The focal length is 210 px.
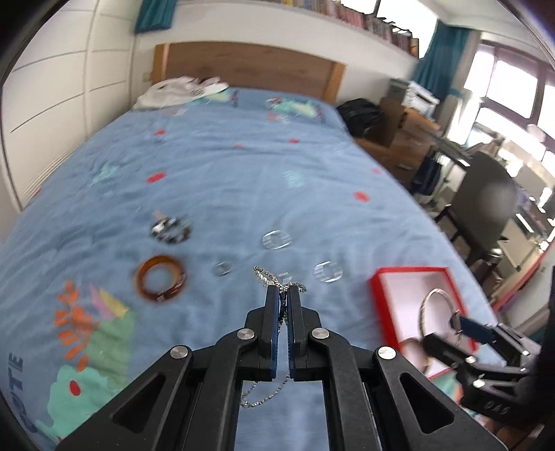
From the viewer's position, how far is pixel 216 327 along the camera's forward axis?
246 millimetres

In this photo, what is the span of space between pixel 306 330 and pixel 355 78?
202.9 cm

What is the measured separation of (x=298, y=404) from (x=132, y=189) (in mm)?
507

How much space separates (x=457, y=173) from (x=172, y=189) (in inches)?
83.87

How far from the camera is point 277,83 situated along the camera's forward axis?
4.487 feet

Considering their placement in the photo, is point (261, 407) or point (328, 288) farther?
point (328, 288)

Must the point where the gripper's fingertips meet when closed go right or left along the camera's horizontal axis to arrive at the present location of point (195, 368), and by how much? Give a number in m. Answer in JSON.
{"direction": "left", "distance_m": 0.031}

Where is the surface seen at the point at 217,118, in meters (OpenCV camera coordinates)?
(-0.302, -0.556, 0.864)

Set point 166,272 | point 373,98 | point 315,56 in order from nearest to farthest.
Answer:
1. point 166,272
2. point 315,56
3. point 373,98

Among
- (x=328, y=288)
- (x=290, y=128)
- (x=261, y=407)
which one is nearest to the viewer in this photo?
(x=261, y=407)

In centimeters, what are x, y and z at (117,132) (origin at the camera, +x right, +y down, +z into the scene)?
(-70.3, -44.3, 62.8)

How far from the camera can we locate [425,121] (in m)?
1.307

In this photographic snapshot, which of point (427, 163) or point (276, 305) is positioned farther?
point (427, 163)

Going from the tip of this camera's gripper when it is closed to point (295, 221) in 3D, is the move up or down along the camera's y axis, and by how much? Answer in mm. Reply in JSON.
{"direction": "up", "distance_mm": 65}

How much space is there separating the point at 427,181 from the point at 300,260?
172.6 cm

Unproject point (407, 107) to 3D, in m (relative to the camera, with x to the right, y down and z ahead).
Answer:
(1.026, -1.048, 1.285)

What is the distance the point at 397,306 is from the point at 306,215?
0.844 ft

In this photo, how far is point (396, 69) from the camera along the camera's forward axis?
4.313 ft

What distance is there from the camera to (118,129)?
66.2 cm

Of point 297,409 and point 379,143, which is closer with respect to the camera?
point 297,409

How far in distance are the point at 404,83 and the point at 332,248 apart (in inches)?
72.25

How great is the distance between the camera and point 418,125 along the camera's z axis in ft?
4.336

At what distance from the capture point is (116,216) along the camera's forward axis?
12.74 inches

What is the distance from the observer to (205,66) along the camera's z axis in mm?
1176

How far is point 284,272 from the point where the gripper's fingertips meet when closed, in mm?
196

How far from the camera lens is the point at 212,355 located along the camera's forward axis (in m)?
0.065

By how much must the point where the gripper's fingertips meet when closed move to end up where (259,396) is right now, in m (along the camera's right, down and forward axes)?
(-0.026, 0.150, 0.065)
